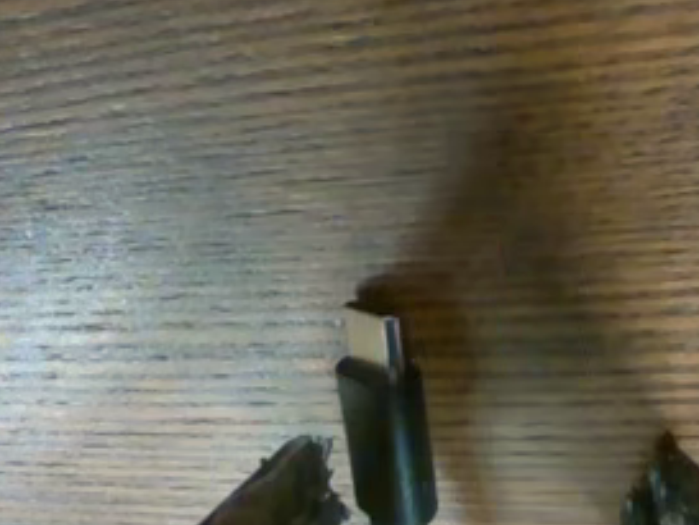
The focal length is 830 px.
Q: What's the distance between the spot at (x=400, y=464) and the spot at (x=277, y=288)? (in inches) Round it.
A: about 1 inch
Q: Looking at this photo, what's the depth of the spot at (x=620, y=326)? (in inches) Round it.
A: about 3 inches
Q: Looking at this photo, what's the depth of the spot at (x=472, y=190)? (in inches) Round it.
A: about 3 inches
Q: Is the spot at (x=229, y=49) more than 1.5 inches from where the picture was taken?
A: yep
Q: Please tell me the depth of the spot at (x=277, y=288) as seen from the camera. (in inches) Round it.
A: about 4 inches
